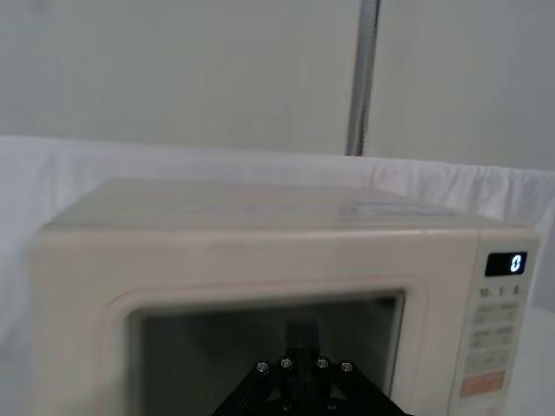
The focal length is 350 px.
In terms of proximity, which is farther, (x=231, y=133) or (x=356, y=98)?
(x=356, y=98)

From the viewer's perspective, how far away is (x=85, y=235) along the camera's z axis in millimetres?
208

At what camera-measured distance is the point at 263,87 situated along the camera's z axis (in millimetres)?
782

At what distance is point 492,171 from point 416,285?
615mm

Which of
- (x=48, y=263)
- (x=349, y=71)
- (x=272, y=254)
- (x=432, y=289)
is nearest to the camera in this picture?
(x=48, y=263)

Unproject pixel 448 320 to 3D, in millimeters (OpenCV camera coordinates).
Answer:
(158, 104, 318)

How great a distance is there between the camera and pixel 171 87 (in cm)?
72.1

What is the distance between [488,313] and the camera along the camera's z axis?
0.332 meters

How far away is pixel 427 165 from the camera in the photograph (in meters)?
0.724

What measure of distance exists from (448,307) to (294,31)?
2.240 ft

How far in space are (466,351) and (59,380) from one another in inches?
13.67

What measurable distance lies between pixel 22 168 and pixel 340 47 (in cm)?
69.4

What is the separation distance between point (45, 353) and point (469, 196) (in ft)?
2.622

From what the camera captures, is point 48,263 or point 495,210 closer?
point 48,263

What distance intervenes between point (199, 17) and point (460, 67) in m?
0.671

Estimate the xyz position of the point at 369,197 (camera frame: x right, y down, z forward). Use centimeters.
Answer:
(13.1, -1.7, 49.9)

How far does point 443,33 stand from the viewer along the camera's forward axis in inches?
33.92

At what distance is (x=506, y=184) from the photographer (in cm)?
78.8

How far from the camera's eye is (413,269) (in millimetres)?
292

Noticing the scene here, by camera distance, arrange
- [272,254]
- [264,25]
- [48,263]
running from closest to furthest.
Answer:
1. [48,263]
2. [272,254]
3. [264,25]

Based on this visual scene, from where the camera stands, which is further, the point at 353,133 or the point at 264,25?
the point at 353,133

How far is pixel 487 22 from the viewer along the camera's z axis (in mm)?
884

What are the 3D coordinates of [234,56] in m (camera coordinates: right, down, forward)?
(-0.099, -0.333, 0.747)
